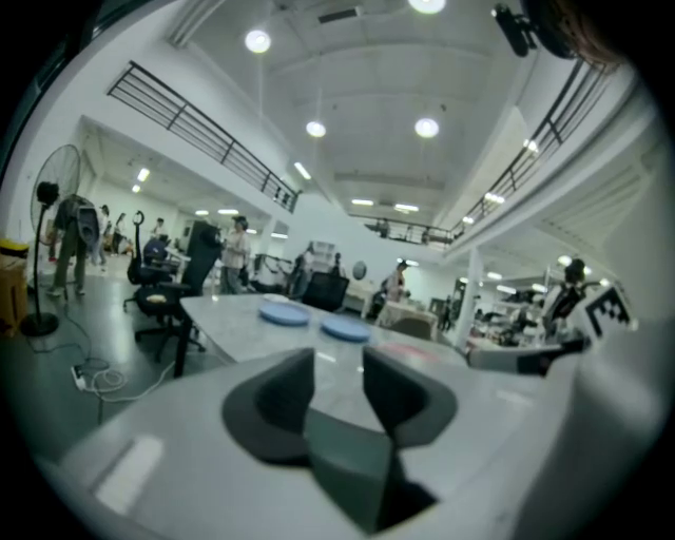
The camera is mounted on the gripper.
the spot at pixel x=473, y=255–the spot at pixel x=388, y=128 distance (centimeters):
442
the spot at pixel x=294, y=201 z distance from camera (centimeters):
527
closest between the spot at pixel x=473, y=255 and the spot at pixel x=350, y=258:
spot at pixel x=473, y=255
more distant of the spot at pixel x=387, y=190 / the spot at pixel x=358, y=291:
spot at pixel x=387, y=190
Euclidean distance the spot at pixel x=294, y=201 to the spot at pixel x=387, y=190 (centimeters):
458
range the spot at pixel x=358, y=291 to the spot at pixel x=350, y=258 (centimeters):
97
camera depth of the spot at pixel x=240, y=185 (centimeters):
331
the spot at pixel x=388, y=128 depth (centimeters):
381
